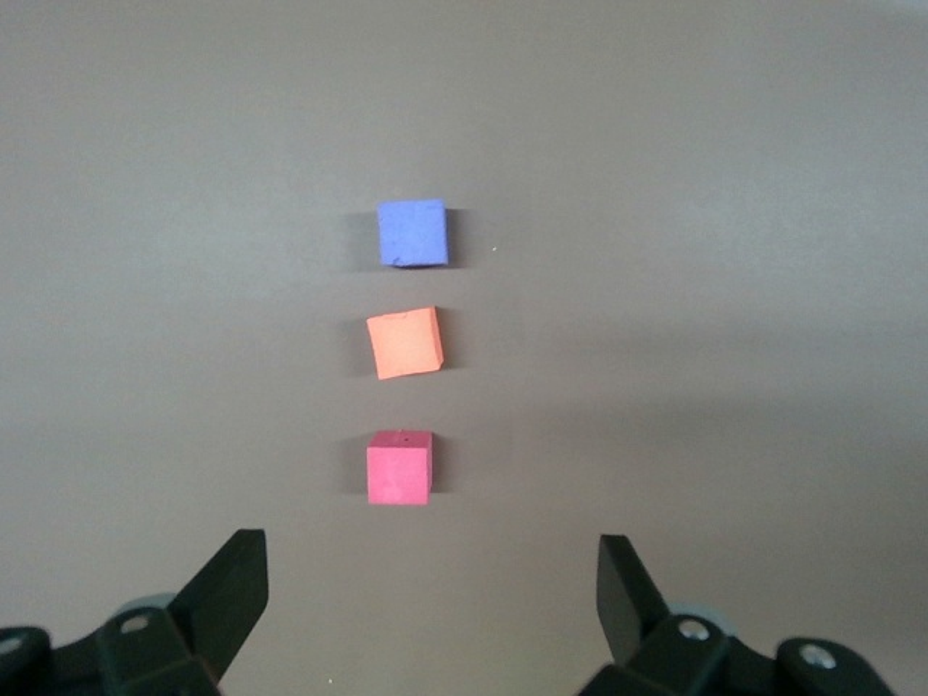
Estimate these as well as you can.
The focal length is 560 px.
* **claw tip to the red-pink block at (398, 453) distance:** 39.7cm.
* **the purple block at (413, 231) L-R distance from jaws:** Left 4.2cm.
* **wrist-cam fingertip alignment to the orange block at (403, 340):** Left 5.3cm and up 4.3cm.
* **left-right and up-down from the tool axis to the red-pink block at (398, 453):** Left 6.0cm and down 6.9cm.
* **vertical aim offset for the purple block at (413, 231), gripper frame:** Up 14.5cm.
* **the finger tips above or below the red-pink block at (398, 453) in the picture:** Below.
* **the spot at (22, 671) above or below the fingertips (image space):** Below.
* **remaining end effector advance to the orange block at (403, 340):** 38.3cm.
